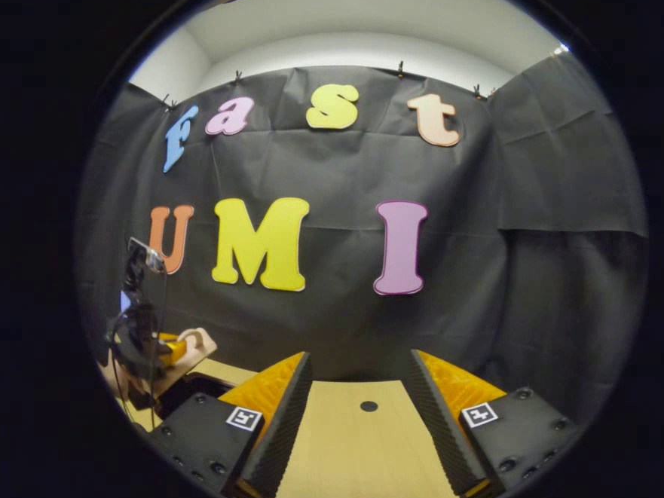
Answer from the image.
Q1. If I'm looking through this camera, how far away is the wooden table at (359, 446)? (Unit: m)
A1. about 0.420 m

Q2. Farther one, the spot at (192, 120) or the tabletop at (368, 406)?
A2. the spot at (192, 120)

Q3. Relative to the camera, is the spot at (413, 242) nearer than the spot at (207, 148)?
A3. yes

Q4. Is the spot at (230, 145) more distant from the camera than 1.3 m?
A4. no

